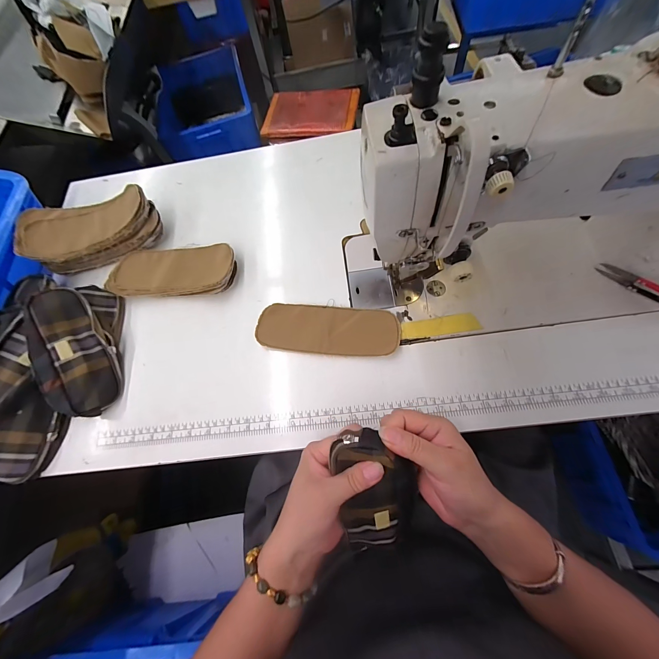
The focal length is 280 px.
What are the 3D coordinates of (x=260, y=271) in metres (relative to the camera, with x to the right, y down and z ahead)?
(-0.106, -0.090, 0.440)

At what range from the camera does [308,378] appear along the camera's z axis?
36.4 cm

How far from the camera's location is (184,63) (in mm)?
1156

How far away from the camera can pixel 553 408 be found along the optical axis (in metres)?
0.317

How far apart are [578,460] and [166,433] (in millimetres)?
896

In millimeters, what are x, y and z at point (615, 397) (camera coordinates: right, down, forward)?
(315, 75, 314)

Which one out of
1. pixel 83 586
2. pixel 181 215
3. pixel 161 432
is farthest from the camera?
pixel 83 586

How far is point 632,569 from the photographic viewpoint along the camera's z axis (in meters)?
0.676

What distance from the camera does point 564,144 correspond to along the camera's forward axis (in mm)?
184

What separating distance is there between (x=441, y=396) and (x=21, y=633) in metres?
0.864

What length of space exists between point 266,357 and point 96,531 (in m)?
0.718

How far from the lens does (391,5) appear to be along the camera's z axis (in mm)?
1847

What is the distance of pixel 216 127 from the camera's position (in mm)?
1025

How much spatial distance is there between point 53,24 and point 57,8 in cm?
6.7

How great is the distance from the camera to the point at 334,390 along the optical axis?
356mm

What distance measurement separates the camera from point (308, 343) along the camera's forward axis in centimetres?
37.9

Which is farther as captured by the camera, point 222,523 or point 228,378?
point 222,523

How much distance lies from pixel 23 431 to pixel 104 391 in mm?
100

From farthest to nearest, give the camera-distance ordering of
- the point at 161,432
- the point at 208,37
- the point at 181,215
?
the point at 208,37 → the point at 181,215 → the point at 161,432

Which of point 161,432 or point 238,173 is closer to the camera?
point 161,432

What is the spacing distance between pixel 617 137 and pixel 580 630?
366 millimetres

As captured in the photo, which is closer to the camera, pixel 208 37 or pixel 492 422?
pixel 492 422

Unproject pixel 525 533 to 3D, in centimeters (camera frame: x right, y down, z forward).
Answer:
(17.1, 17.7, 24.7)
